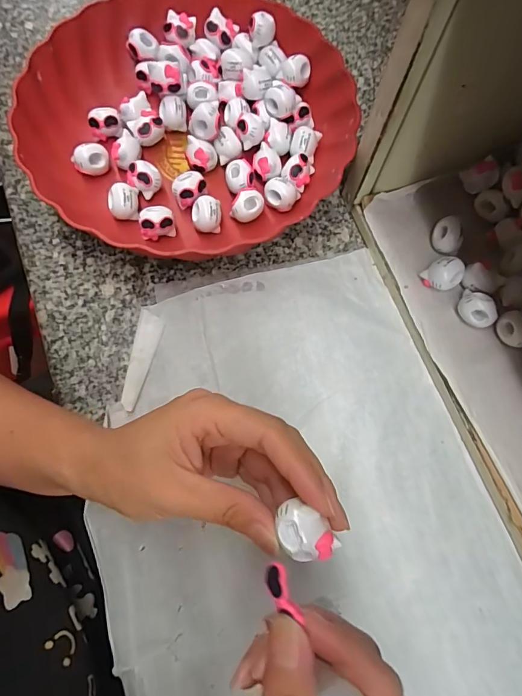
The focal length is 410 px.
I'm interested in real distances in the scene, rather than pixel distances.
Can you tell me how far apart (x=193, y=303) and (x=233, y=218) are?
8.2 centimetres

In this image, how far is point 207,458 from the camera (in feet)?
0.681

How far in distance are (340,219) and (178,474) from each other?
0.238m

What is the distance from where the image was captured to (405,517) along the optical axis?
257mm

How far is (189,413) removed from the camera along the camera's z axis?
0.589ft

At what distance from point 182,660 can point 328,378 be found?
0.615ft

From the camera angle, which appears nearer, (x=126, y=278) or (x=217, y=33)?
(x=126, y=278)

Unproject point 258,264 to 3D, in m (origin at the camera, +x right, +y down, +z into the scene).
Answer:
(-0.002, -0.063, 0.313)

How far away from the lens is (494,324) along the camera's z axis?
0.279m

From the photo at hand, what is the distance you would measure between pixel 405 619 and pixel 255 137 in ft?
1.119

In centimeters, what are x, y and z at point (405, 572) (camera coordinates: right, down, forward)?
(8.7, 13.5, 24.8)

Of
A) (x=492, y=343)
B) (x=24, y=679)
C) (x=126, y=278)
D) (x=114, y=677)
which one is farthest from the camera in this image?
(x=126, y=278)

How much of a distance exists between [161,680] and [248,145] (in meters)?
0.359

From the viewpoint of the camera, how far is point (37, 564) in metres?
0.234

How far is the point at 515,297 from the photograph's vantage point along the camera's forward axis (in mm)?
276

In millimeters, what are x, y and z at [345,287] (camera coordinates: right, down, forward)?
(62, -45, 305)

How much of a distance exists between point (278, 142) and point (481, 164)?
15.1 centimetres

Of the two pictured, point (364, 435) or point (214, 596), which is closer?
point (214, 596)

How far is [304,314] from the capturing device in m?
0.293

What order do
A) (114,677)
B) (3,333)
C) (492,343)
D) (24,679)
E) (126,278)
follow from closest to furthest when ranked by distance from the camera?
(24,679) < (114,677) < (492,343) < (126,278) < (3,333)

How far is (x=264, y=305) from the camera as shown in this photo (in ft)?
0.956

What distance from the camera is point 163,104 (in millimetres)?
328

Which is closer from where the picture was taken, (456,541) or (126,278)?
(456,541)
